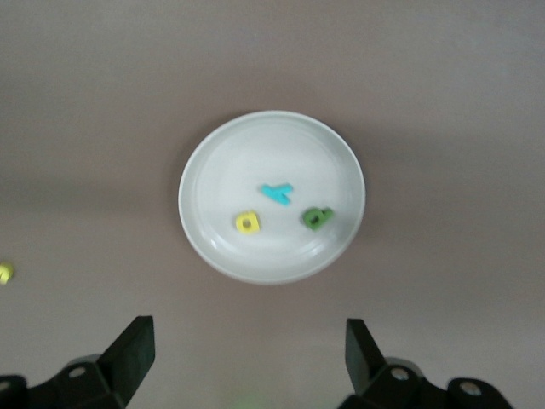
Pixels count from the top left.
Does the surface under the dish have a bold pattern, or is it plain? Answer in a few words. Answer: Plain, with soft shadows
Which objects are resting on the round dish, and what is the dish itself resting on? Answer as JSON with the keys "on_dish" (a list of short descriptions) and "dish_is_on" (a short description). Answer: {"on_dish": ["blue letter-shaped piece", "yellow letter-shaped piece", "green letter-shaped piece"], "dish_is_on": "plain flat surface"}
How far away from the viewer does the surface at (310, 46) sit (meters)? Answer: 0.315 meters.
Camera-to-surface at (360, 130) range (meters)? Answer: 0.353 meters.
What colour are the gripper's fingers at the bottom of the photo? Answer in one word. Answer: Black
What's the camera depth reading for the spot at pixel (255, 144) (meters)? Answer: 0.343 meters.
